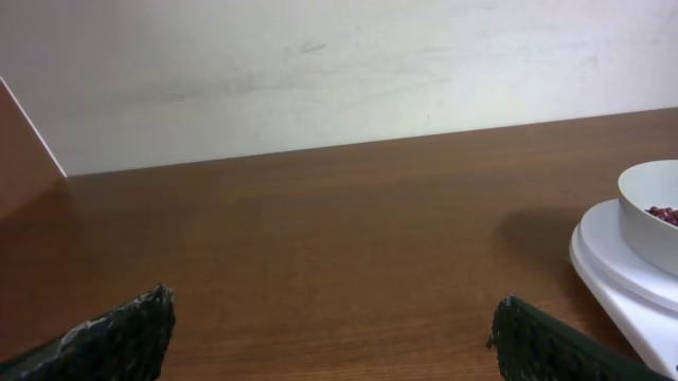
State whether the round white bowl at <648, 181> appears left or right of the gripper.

Right.

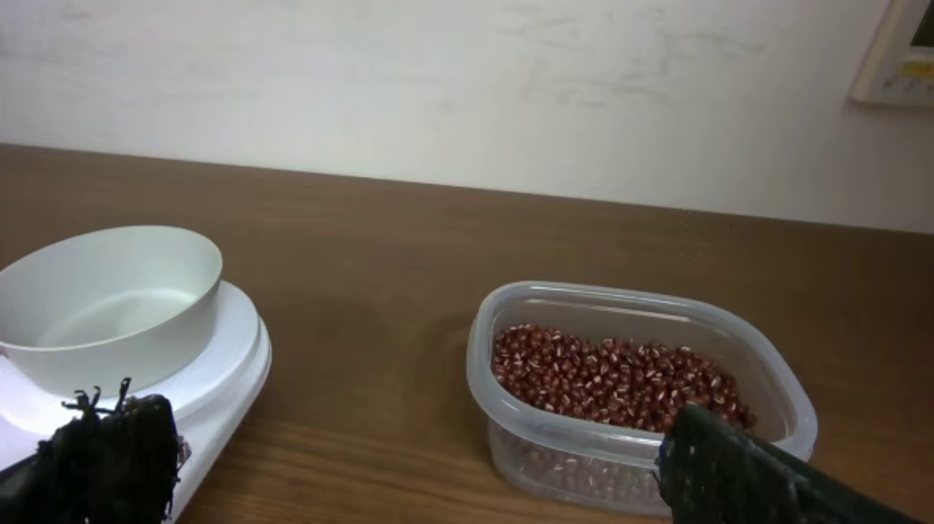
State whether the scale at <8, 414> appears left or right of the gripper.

Left.

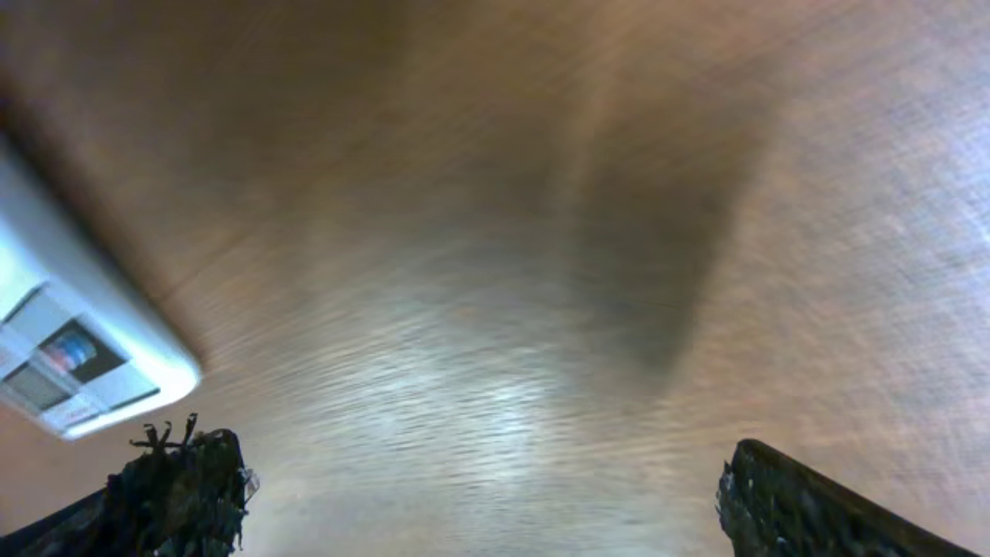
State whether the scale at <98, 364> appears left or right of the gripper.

Left.

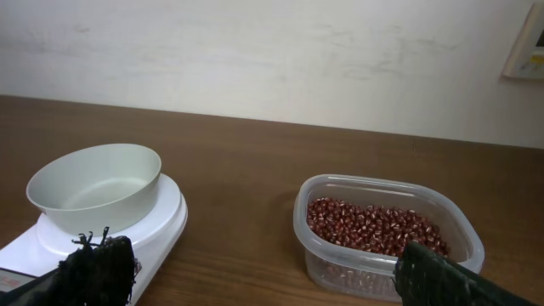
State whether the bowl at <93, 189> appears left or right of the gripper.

Left.

